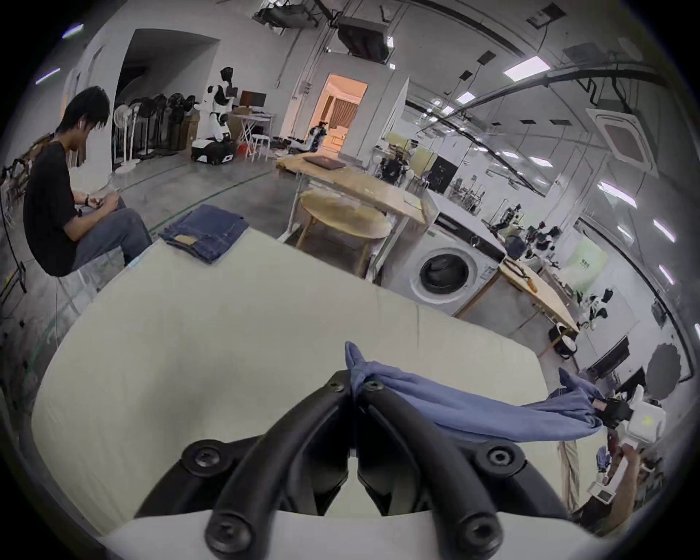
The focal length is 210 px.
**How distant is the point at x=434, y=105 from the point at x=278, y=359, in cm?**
811.4

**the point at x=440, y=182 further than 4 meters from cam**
Yep

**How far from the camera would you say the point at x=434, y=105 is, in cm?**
496.2

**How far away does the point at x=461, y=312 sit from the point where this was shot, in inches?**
61.3

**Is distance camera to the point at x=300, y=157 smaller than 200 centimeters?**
Yep

